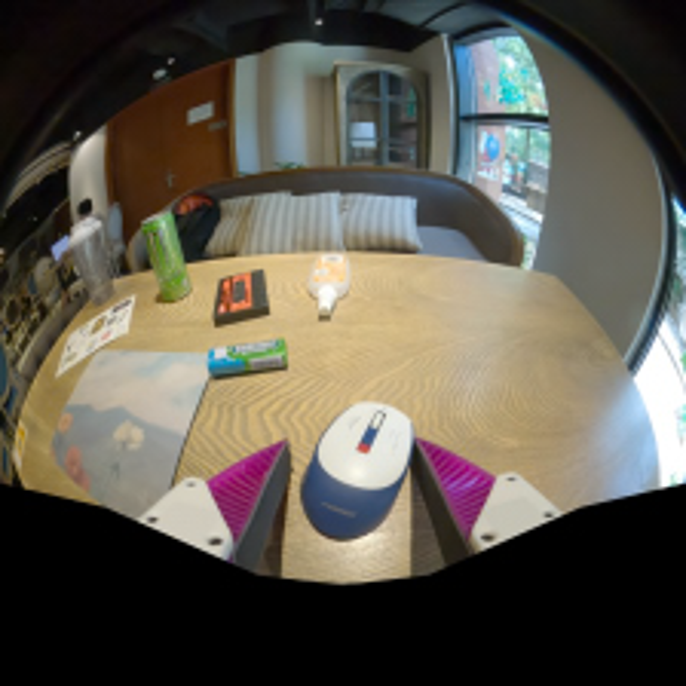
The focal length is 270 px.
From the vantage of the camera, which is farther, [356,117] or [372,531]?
[356,117]

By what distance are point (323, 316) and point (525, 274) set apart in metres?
0.449

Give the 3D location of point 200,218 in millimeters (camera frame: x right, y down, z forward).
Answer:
(-760, -656, 1167)

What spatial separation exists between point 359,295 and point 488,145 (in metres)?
1.963

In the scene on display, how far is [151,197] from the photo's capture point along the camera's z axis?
2299 mm

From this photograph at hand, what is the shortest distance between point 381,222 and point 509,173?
112.0cm

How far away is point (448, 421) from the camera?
22.0 centimetres

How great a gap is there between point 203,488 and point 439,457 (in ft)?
0.384

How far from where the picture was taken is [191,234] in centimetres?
110.3

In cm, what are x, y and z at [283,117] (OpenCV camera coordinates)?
(-60.2, -224.1, 189.5)

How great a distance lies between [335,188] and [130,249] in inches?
44.51

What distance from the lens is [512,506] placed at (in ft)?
0.226

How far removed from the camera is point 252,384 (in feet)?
0.847

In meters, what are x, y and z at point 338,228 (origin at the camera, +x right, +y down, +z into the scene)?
(-0.022, -0.480, 1.059)

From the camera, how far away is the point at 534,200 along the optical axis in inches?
42.95

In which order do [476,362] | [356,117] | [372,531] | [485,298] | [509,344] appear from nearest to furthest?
1. [372,531]
2. [476,362]
3. [509,344]
4. [485,298]
5. [356,117]

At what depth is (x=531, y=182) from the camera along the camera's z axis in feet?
3.467

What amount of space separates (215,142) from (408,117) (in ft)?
6.854

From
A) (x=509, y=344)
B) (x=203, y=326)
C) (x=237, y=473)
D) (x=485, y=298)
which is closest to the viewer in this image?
(x=237, y=473)

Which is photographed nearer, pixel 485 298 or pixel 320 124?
pixel 485 298

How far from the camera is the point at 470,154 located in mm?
1559

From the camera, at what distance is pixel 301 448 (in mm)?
205

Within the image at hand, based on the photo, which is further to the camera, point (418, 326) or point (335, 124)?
point (335, 124)
